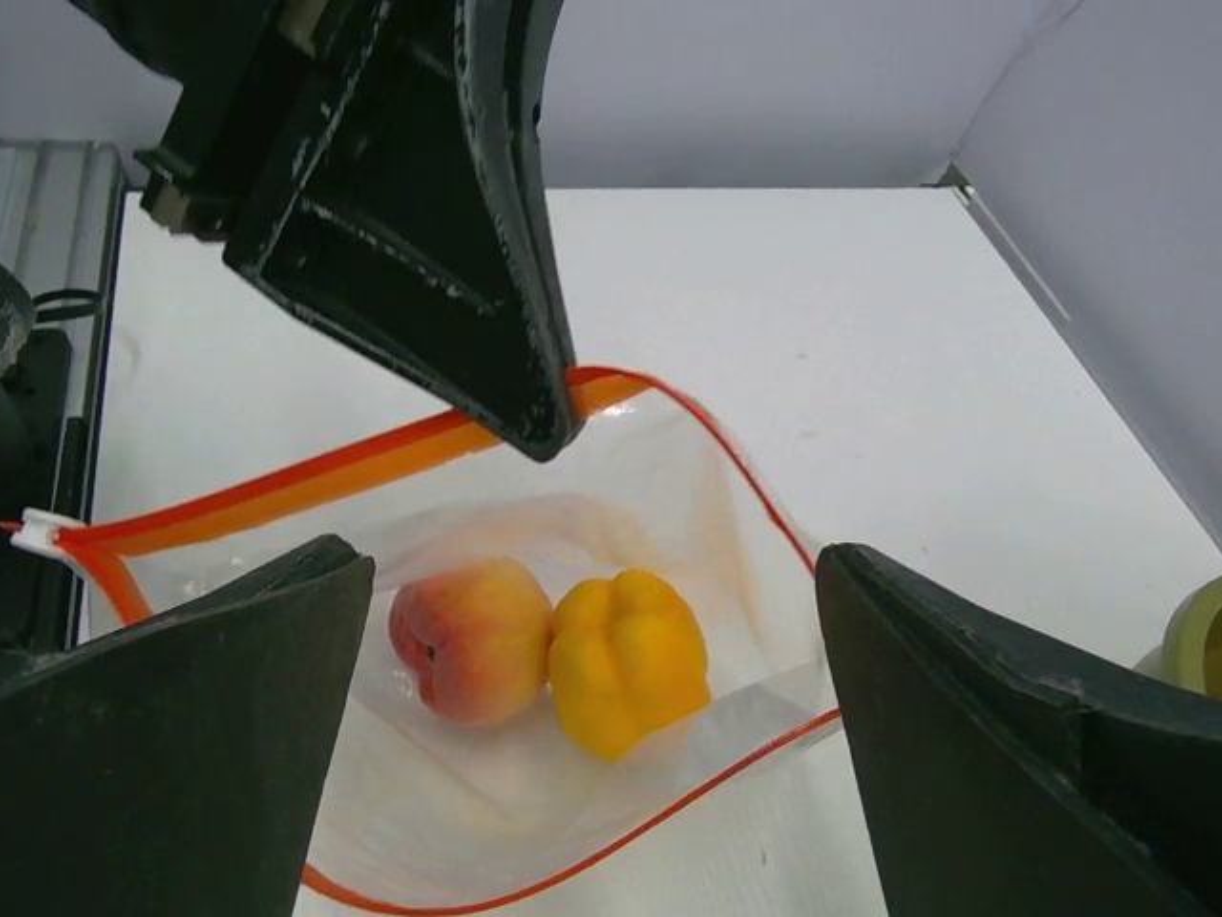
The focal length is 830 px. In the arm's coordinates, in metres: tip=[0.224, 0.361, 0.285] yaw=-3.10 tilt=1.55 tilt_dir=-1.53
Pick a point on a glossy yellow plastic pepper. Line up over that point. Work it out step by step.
Glossy yellow plastic pepper: pixel (631, 644)
Where the gripper would land: (487, 880)
Error right in the image ~ 0.047 m
Error up in the image ~ 0.073 m
Image right, in the arm's axes = (cos(yaw), sin(yaw)) = (cos(-3.10), sin(-3.10)) = (-0.999, -0.042)
Image up, in the arm's axes = (-sin(yaw), cos(yaw)) = (0.042, -0.999)
Move = error right * image right + error up * image up = 0.047 * (-0.999, -0.042) + 0.073 * (0.042, -0.999) = (-0.044, -0.075) m
Goal = tip + move = (0.224, 0.361) + (-0.044, -0.075) = (0.180, 0.286) m
Distance to move = sqrt((-0.044)**2 + (-0.075)**2) = 0.087 m
Lined up to begin with (within 0.02 m)? 0.087 >= 0.02, so no
